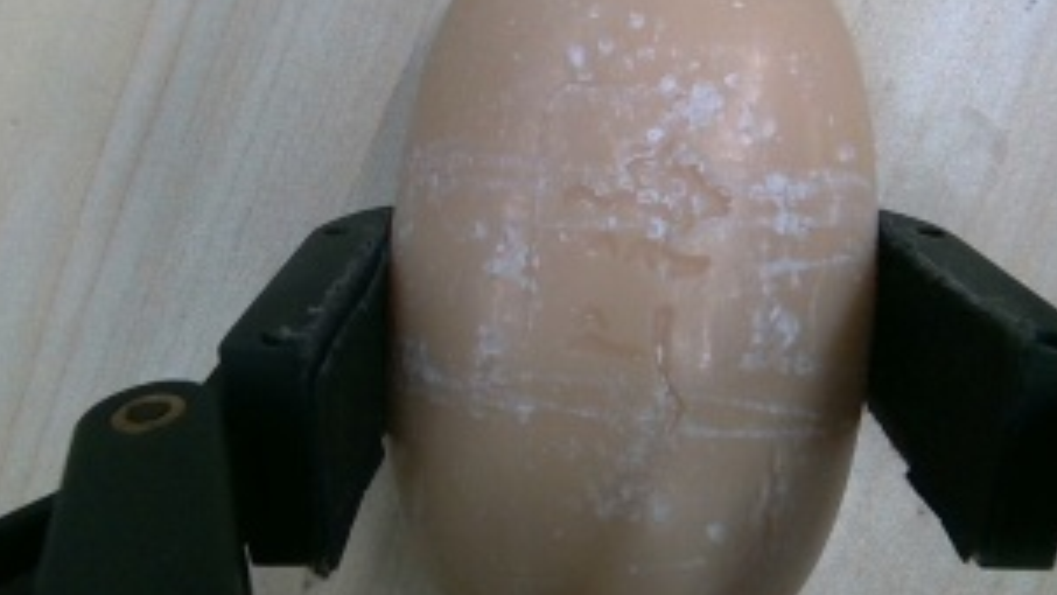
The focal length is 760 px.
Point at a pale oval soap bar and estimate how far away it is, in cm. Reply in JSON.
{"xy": [635, 229], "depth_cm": 7.2}
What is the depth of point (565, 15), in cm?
7.7
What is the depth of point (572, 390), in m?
0.071
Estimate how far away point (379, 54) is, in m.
0.111
